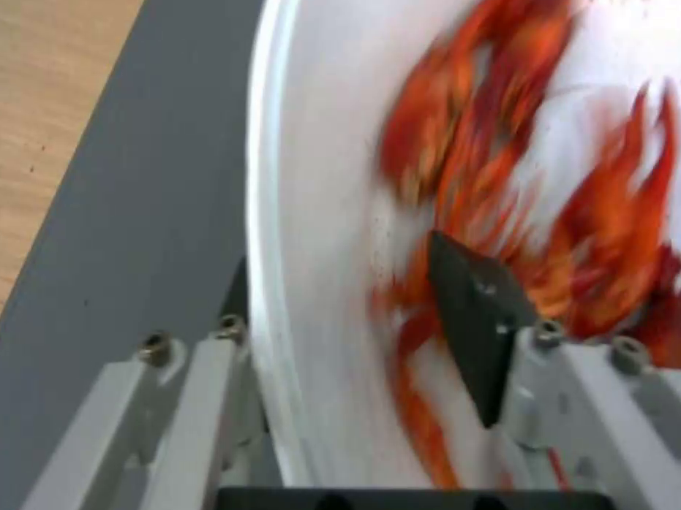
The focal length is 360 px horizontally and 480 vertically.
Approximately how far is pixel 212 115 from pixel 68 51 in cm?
8.7

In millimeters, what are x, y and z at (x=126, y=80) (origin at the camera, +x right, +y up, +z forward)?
(-117, 72, 193)

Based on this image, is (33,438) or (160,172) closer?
(33,438)

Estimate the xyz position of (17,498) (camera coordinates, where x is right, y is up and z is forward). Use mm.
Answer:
(-115, -65, 125)

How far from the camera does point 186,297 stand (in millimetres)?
158

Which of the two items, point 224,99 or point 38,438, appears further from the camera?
point 224,99

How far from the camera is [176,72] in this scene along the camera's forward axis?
19.9 centimetres

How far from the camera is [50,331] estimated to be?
146 mm

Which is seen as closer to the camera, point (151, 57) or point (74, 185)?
point (74, 185)

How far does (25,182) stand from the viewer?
16.7 cm

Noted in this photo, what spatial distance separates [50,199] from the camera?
165mm

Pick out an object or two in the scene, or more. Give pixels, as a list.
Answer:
- shells (498, 180)

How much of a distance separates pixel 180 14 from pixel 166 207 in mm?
102

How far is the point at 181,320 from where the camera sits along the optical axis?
6.07 inches

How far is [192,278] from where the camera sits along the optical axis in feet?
0.529

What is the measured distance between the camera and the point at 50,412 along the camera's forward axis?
13.6 cm

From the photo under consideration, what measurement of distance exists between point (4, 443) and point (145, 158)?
0.105 m

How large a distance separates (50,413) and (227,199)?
97 mm
